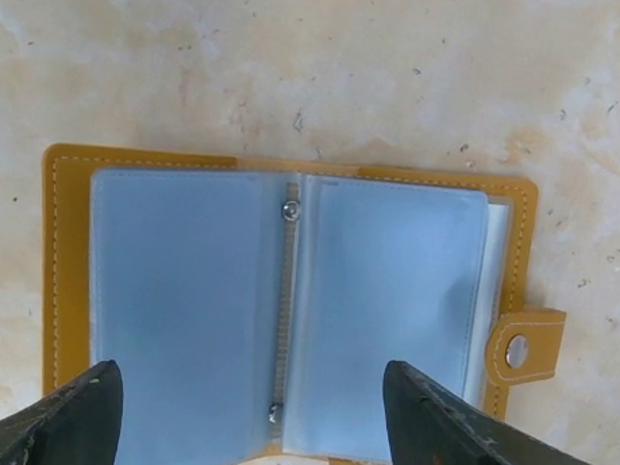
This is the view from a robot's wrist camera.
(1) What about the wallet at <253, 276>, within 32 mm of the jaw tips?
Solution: No
